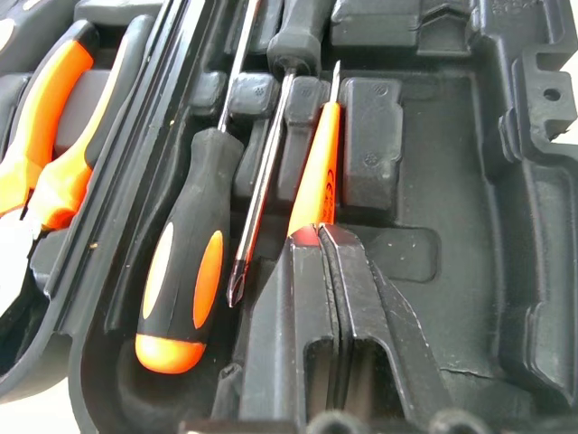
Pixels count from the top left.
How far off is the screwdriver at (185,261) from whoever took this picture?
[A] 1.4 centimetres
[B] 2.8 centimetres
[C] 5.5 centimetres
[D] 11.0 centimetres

[D]

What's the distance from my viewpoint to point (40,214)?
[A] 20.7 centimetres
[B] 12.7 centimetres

[B]

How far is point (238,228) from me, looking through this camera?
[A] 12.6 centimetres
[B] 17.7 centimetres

[A]

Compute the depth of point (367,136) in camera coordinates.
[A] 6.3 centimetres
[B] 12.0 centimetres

[B]

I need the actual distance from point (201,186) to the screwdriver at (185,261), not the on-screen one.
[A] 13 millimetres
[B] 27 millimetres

[B]

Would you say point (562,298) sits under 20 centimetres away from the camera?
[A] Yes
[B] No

[A]

